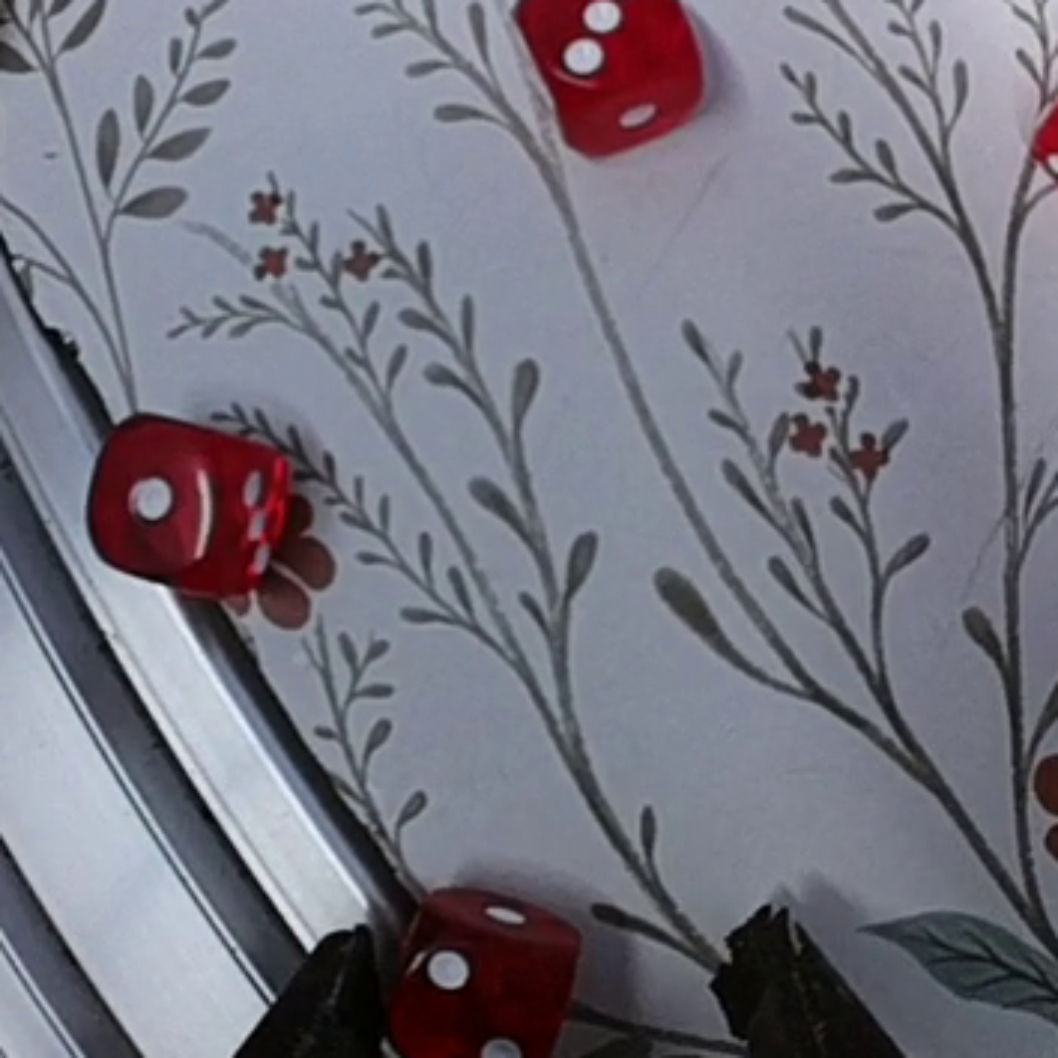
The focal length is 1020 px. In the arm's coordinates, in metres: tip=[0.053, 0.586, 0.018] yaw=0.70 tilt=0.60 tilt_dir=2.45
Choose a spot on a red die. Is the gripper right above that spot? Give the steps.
Red die: pixel (476, 1011)
Going straight down, the gripper lands at: (559, 973)
Error right in the image ≈ -0.006 m
Error up in the image ≈ 0.001 m
Image right, in the arm's axes = (cos(yaw), sin(yaw)) = (cos(0.70), sin(0.70)) = (0.765, 0.644)
Image up, in the arm's axes = (-sin(yaw), cos(yaw)) = (-0.644, 0.765)
Move = error right × image right + error up × image up = -0.006 × (0.765, 0.644) + 0.001 × (-0.644, 0.765) = (-0.005, -0.003) m
Goal = tip + move = (0.053, 0.586) + (-0.005, -0.003) = (0.048, 0.583) m
Distance to move = √((-0.005)² + (-0.003)²) = 0.006 m
Lined up (within 0.02 m)? 0.006 < 0.02, so yes
